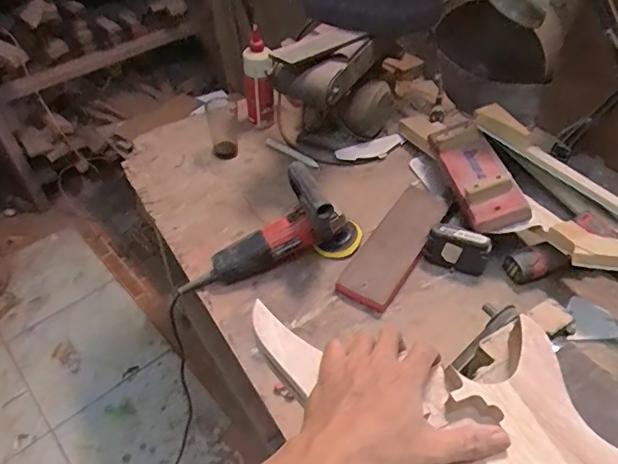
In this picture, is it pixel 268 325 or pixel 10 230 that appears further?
pixel 10 230

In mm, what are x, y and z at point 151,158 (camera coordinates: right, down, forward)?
(-360, -168, 1178)

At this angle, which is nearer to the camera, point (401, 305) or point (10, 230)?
point (401, 305)

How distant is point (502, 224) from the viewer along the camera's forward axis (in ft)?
2.893

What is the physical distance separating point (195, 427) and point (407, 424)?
120.7 cm

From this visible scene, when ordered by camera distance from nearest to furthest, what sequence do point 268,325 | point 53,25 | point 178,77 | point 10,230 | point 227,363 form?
point 268,325, point 227,363, point 53,25, point 10,230, point 178,77

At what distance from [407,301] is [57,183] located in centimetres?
184.6

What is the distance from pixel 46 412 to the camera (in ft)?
4.859

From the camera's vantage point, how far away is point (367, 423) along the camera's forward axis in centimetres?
37.2

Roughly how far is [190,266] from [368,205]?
0.383m

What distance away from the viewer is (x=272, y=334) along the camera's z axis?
473 mm

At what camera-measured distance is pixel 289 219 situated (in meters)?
0.882

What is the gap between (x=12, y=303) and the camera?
171.0cm

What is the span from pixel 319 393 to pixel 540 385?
18.6cm

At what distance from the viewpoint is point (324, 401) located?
1.300ft

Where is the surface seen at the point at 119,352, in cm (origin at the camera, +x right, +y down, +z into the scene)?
(-59.3, 37.8, 161.2)

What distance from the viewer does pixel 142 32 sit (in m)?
1.940

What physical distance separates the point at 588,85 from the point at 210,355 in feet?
3.805

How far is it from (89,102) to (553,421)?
6.863ft

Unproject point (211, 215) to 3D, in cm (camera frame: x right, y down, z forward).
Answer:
(-19.1, -3.3, 100.2)

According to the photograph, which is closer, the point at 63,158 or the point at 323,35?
the point at 323,35

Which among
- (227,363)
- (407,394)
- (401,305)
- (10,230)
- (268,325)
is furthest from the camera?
(10,230)

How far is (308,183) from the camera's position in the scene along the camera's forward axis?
84.3cm
